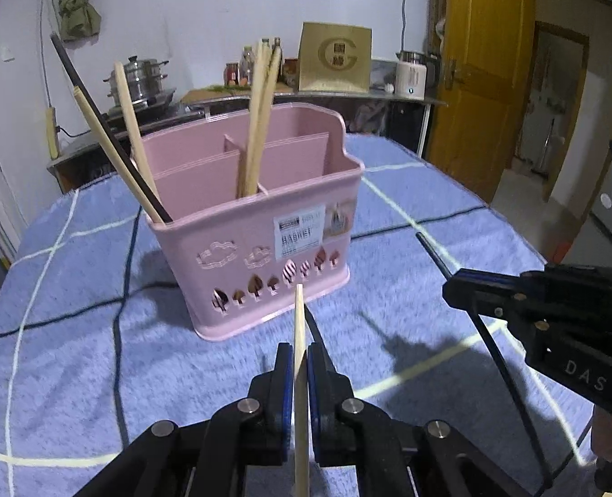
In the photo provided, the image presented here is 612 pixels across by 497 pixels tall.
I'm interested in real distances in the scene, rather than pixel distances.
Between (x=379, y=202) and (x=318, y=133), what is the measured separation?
0.544 ft

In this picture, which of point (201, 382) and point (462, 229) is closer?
point (201, 382)

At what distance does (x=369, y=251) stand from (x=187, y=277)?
0.601 ft

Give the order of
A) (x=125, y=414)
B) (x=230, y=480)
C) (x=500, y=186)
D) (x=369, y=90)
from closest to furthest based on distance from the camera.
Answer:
(x=230, y=480)
(x=125, y=414)
(x=369, y=90)
(x=500, y=186)

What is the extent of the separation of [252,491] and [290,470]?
28 mm

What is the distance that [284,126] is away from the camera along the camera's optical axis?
231 mm

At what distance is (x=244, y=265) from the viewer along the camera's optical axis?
0.179m

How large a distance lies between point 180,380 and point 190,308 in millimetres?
63

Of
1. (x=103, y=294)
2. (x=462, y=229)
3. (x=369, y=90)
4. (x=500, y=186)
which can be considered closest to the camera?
(x=103, y=294)

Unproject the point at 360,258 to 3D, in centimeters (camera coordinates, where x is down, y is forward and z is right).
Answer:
(0.9, 27.2, 5.4)

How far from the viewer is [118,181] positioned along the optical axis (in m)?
0.404

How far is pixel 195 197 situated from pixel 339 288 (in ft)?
0.462

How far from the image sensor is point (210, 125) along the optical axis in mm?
197

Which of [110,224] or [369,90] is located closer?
[110,224]

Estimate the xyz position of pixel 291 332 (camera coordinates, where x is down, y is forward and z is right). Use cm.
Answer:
(6.4, 20.5, -1.1)

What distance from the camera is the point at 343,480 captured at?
0.406 ft

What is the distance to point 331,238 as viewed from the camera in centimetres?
21.0

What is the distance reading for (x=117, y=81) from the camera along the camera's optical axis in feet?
0.358

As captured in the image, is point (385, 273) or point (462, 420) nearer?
point (462, 420)

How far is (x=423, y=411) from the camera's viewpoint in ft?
0.514

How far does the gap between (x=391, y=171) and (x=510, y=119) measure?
5.714ft

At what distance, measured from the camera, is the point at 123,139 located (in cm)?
86.6

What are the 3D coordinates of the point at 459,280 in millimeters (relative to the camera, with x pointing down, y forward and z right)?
(16, 138, 86)
